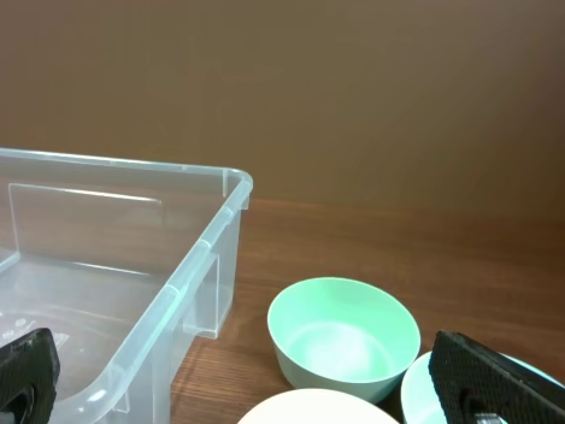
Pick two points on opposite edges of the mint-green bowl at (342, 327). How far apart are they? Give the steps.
Real size ~ 11.5 cm
Opposite edges: (267, 322), (416, 351)
Size in the image = sqrt((416 - 267)**2 + (351 - 322)**2) = 152 px
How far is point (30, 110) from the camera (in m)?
0.638
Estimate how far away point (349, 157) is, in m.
0.595
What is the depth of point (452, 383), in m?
0.087
